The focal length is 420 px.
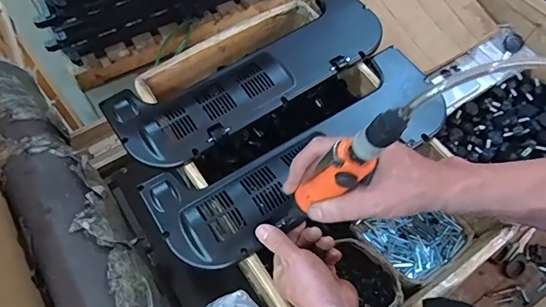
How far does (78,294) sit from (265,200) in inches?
10.48

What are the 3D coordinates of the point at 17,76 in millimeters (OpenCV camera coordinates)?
(-424, -129, 680)

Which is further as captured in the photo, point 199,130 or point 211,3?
point 211,3

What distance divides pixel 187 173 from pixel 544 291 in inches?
26.67

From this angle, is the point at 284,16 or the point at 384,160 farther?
the point at 284,16

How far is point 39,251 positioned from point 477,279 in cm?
72.8

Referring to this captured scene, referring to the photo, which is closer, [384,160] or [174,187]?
[384,160]

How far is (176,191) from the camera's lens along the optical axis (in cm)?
59.0

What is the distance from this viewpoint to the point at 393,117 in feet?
1.04

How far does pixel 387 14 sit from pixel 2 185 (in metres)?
0.73

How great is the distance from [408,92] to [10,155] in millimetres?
608

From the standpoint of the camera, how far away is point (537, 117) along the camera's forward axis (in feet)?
2.63

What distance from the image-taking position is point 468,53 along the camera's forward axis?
857 mm

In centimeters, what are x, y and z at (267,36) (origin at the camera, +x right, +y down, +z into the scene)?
(-1.1, -22.3, 80.7)

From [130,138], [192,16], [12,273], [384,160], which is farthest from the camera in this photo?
[192,16]

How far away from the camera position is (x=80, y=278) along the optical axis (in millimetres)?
527

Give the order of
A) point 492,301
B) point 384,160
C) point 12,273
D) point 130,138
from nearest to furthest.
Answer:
point 384,160
point 12,273
point 130,138
point 492,301

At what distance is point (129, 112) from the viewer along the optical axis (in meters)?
0.64

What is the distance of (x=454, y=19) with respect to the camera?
0.84m

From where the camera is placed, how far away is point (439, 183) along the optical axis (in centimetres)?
40.8

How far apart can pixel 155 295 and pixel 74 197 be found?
17.8 centimetres

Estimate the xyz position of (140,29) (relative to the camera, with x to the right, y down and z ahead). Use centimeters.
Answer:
(-53.8, -50.3, 168.5)

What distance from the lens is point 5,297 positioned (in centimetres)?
47.4
